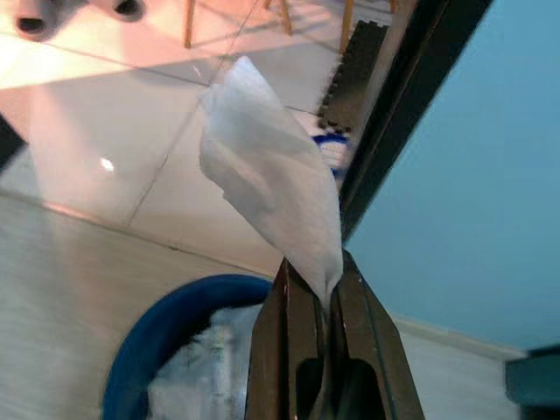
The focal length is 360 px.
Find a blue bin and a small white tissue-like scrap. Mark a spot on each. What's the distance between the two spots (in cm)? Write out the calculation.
Blue bin: at (127, 378), depth ≈ 44.6 cm
Small white tissue-like scrap: at (259, 155), depth ≈ 8.0 cm
Offset in the image plane ≈ 28.9 cm
Depth offset = 44.6 - 8.0 = 36.6 cm
Distance = √(offset in the image plane² + depth offset²) = √(28.9² + 36.6²) = 46.6 cm
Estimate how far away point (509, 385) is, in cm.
72.0
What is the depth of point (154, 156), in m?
0.945
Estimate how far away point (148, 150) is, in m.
0.953
